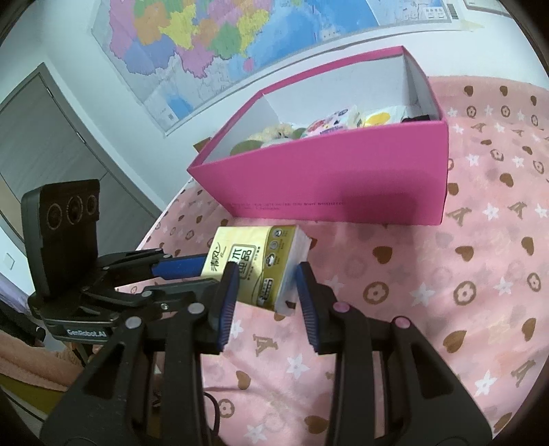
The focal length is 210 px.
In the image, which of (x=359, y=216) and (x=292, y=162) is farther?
(x=359, y=216)

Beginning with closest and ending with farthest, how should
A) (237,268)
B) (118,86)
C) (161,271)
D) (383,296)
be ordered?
(237,268)
(383,296)
(161,271)
(118,86)

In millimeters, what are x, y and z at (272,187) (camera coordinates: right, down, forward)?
(6, -29, 216)

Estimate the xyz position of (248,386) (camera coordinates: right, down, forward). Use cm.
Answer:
(-1.6, 14.9, 13.9)

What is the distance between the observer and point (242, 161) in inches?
7.85

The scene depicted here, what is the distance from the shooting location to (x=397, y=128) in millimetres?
102

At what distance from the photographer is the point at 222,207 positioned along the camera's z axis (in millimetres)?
367

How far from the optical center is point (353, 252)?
18.3cm

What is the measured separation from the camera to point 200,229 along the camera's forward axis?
1.177 ft

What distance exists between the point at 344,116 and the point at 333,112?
0.178m

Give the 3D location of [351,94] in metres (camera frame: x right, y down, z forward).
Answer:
(0.146, -0.208, 0.300)

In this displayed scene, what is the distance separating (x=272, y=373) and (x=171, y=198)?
1323 millimetres

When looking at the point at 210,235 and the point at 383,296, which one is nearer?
the point at 383,296

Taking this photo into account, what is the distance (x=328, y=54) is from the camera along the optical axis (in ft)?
0.917

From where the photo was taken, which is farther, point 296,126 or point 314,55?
point 296,126

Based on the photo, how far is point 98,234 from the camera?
1067 mm

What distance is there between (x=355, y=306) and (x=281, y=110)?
1.258 ft

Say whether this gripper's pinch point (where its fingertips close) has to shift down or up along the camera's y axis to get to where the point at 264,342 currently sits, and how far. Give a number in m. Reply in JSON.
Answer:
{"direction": "down", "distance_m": 0.077}

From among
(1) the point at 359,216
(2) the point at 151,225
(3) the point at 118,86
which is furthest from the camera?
(2) the point at 151,225

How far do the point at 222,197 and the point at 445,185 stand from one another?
0.860 ft

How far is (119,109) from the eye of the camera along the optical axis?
711 millimetres

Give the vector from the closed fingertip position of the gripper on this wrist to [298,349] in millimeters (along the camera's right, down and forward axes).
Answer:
(25, 73, 17)

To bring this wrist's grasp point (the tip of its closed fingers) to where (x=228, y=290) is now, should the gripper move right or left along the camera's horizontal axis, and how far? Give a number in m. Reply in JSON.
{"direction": "left", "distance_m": 0.018}

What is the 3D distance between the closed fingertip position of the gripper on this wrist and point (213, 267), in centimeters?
4.3

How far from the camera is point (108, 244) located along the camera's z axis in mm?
1116

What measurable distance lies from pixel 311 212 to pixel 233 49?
1.256 feet

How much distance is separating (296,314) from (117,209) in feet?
4.741
